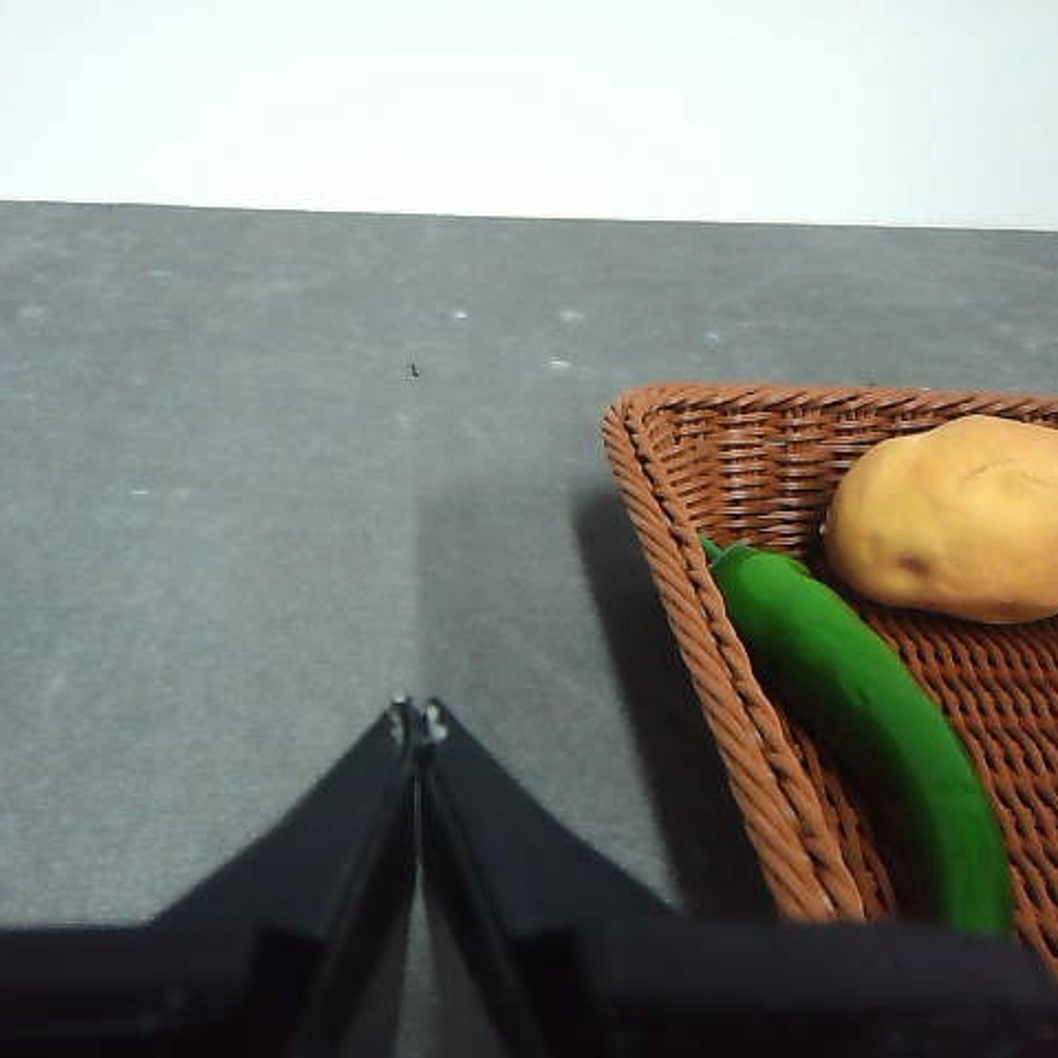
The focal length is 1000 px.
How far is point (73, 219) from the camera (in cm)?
69.1
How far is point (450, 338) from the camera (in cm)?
54.5
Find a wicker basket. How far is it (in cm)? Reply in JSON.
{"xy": [688, 598], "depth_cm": 25.4}
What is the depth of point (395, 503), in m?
0.403
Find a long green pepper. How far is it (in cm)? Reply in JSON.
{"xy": [865, 715], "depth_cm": 25.5}
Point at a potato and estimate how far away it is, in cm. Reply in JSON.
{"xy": [975, 519], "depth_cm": 29.6}
